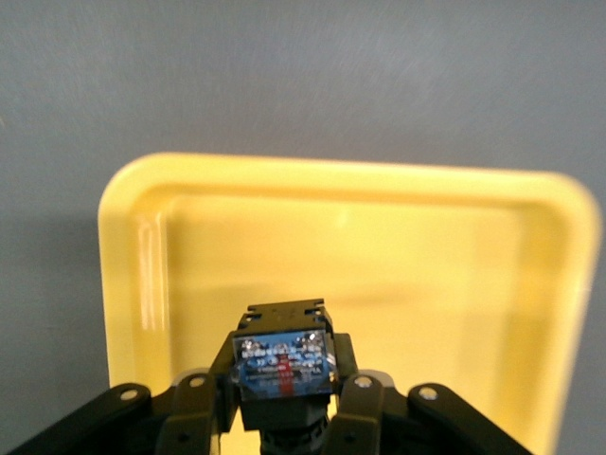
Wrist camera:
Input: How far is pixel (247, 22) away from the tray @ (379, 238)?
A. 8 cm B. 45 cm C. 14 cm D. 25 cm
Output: C
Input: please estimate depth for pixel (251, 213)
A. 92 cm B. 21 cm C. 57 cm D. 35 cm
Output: B
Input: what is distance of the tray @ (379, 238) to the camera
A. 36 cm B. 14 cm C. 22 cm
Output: C
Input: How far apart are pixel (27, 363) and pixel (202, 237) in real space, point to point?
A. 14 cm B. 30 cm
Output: A
